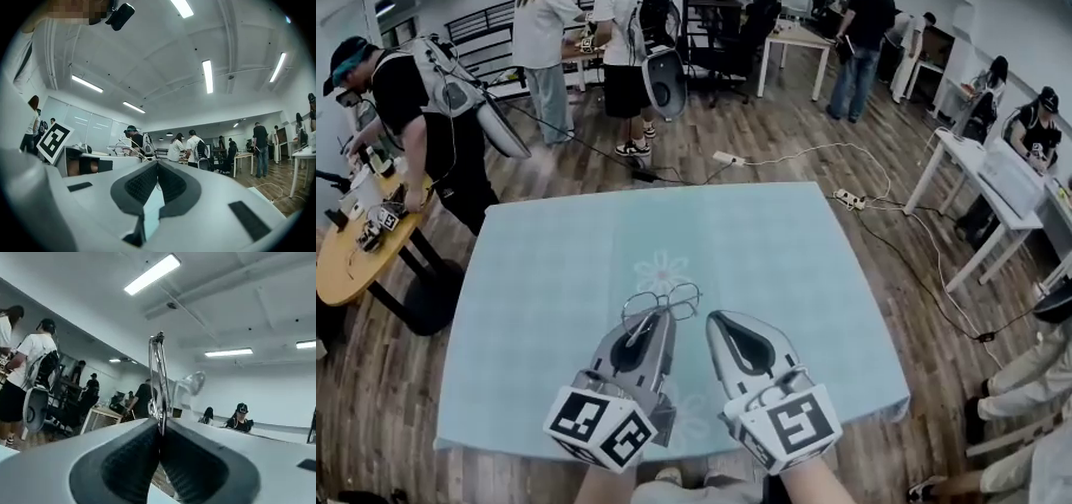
By my estimate, point (x=91, y=420) is 3.49 metres from the camera.
The camera is separated from point (x=194, y=352) by 4.91 metres.
Looking through the camera, point (x=129, y=273) is about 2.81 metres away.
From the lens, point (x=211, y=394) is about 4.81 metres away.
In terms of distance to the camera, between point (x=281, y=295) and point (x=59, y=325) the larger belongs to point (x=59, y=325).
The estimated depth of point (x=214, y=378) from the camera is 4.88 metres.
